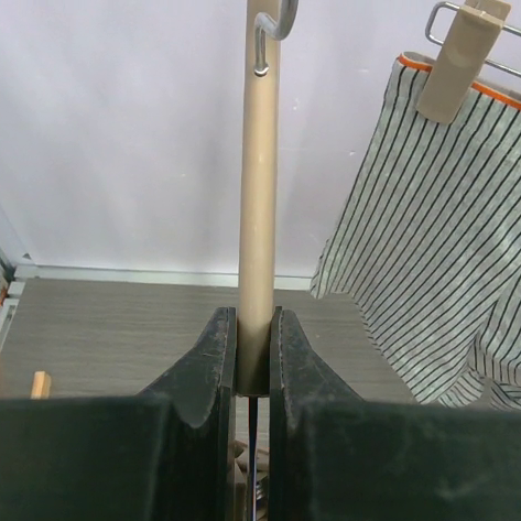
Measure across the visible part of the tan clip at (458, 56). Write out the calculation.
Real span ≈ 2.0 cm
Endpoints: (442, 48), (481, 67)
Span in pixels = √((481 - 442)² + (67 - 48)²) = 43 px
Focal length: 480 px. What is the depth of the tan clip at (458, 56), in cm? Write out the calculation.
Depth = focal length · real span / span in pixels = 480 · 2.0 / 43 = 22.3 cm
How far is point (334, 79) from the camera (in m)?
0.457
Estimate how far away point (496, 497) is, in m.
0.030
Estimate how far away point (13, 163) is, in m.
0.562
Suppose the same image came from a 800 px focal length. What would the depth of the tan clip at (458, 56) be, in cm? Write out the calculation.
Depth = focal length · real span / span in pixels = 800 · 2.0 / 43 = 37.2 cm
